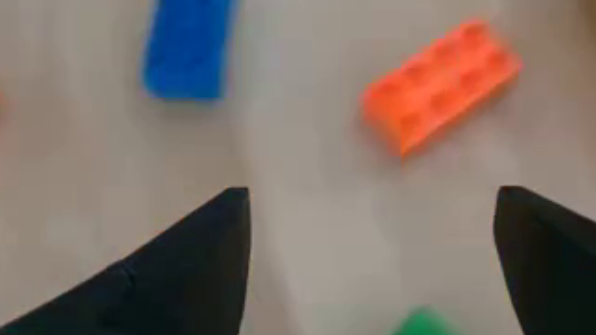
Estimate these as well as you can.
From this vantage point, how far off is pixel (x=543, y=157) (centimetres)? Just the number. 25.3
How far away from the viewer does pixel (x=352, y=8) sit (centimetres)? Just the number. 27.5
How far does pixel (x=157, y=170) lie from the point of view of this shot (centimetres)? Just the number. 25.9
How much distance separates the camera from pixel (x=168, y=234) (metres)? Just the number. 0.085
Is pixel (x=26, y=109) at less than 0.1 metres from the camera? nope
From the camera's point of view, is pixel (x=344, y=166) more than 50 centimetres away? nope
